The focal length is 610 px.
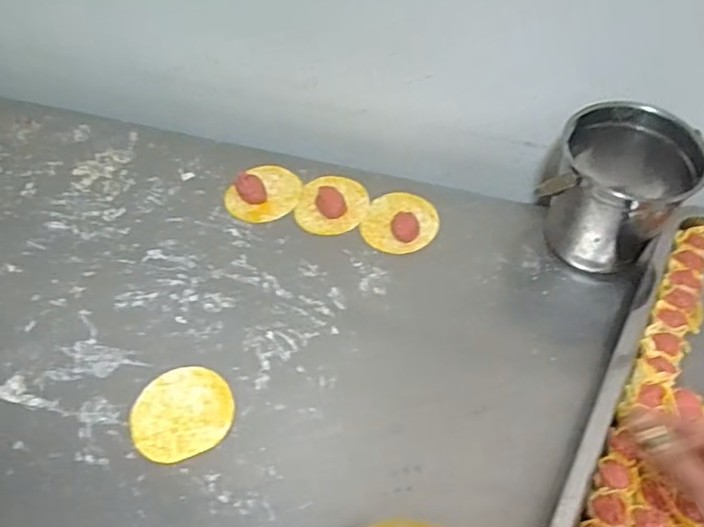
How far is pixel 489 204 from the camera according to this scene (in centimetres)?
71.6

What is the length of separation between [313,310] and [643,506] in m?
0.335

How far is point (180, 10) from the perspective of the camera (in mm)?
837

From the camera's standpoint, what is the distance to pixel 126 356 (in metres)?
0.589

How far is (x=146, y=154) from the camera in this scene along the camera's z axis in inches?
29.44

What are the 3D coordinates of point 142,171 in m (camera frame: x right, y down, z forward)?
(-0.251, -0.110, 0.735)

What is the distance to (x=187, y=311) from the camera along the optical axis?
24.42 inches

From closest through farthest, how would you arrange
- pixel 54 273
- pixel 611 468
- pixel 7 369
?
pixel 611 468 → pixel 7 369 → pixel 54 273

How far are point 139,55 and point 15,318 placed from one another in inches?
16.14

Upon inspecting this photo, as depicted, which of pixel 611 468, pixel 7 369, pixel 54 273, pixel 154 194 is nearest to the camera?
pixel 611 468

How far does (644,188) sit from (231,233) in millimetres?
452

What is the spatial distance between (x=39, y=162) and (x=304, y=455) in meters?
0.484

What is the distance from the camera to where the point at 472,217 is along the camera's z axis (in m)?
0.699

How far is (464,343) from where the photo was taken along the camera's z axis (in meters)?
0.597

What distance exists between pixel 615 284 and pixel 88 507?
21.53 inches

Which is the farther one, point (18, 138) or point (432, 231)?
point (18, 138)

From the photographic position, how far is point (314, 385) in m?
0.573

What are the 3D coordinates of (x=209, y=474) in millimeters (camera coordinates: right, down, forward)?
(-122, 180, 523)

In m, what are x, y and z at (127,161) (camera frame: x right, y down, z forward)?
(-0.273, -0.124, 0.745)

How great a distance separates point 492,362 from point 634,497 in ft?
0.531

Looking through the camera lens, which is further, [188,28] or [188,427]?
[188,28]

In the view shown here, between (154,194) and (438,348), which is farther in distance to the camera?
(154,194)

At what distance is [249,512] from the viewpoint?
507mm
